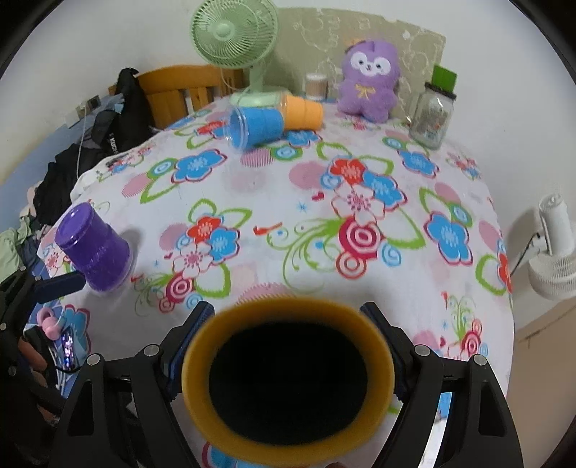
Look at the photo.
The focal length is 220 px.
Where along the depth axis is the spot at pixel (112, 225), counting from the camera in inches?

~9.3 inches.

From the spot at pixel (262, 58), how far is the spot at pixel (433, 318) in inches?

~21.8 inches.

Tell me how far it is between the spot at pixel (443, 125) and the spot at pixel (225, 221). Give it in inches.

~17.8 inches.

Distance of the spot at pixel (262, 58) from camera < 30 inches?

Yes.

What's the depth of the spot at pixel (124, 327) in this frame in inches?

~6.3 inches.

